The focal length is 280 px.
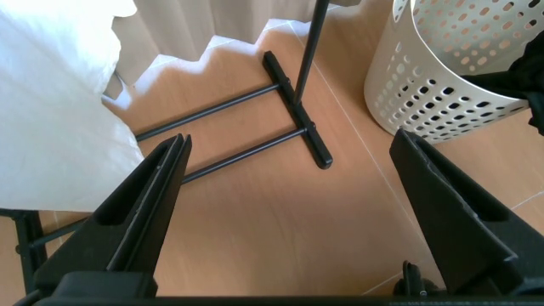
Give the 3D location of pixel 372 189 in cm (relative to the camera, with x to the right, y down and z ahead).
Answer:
(28.2, 10.2, 76.4)

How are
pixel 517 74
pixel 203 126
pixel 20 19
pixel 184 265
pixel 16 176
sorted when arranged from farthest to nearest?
pixel 203 126 → pixel 184 265 → pixel 517 74 → pixel 20 19 → pixel 16 176

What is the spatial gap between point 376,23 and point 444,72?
1.905 feet

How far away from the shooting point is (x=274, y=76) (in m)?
0.860

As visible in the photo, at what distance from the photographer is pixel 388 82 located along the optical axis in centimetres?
67.8

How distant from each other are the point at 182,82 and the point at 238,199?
413 millimetres

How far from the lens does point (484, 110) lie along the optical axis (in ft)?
1.810

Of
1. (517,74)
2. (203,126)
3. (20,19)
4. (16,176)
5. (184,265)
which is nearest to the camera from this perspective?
(16,176)

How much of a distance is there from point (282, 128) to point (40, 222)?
0.685 meters

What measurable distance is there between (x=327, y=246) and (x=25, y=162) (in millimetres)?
630

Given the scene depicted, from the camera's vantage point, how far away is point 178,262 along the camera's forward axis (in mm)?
683

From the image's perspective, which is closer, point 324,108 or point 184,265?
point 184,265

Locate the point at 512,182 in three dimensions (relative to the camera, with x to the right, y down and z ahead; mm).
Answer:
(693, 87, 786)

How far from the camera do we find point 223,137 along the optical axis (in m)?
0.805

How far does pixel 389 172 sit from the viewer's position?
78.1cm

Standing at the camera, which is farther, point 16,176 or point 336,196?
point 336,196

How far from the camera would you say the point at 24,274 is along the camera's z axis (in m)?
0.633

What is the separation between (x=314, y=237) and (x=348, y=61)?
1.901 ft

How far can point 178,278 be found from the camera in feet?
2.203

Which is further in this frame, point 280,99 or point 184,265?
point 280,99

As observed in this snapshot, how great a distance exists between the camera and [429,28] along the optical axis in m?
0.813

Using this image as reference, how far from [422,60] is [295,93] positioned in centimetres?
31.2

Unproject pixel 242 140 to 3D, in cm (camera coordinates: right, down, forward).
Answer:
(-8.0, -3.3, 80.3)
